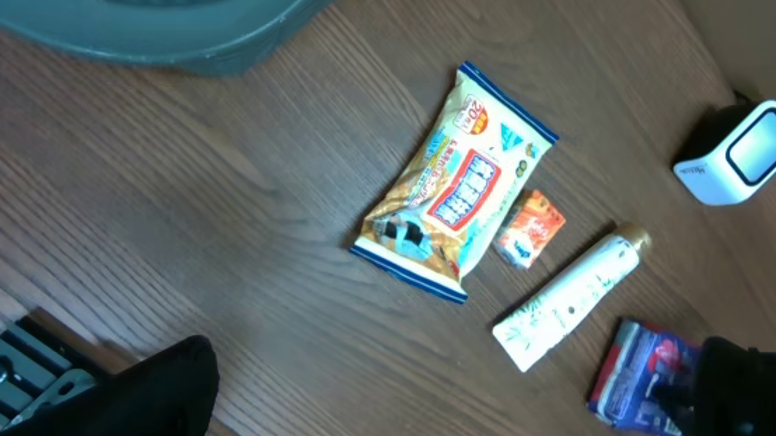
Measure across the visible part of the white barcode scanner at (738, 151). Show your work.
Actual size ~ 10.8 cm
Edge pixels: (707, 118), (766, 180)
Apparent size = sqrt((766 - 707)**2 + (180 - 118)**2) = 86 px
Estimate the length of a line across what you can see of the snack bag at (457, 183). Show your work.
Actual size ~ 21.7 cm
Edge pixels: (403, 280), (507, 97)
Apparent size = sqrt((507 - 403)**2 + (280 - 97)**2) = 210 px
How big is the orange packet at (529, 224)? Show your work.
Actual size ~ 7.8 cm
Edge pixels: (504, 257), (548, 202)
Apparent size = sqrt((548 - 504)**2 + (257 - 202)**2) = 70 px
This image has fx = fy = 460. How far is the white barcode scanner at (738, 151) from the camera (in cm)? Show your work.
Distance from the camera = focal length * actual size / apparent size = 460 * 10.8 / 86 = 57.8 cm
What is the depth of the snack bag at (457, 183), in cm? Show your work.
Distance from the camera = focal length * actual size / apparent size = 460 * 21.7 / 210 = 47.5 cm
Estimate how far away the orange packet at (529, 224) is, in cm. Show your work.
Distance from the camera = focal length * actual size / apparent size = 460 * 7.8 / 70 = 51.3 cm
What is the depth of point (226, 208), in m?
0.41
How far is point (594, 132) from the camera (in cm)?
55.7
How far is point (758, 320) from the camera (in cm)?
68.2
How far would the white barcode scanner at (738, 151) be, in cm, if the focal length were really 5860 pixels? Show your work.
Distance from the camera = focal length * actual size / apparent size = 5860 * 10.8 / 86 = 735.9 cm
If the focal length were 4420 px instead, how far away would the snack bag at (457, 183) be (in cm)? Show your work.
Distance from the camera = focal length * actual size / apparent size = 4420 * 21.7 / 210 = 456.7 cm
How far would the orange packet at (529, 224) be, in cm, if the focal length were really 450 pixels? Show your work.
Distance from the camera = focal length * actual size / apparent size = 450 * 7.8 / 70 = 50.1 cm
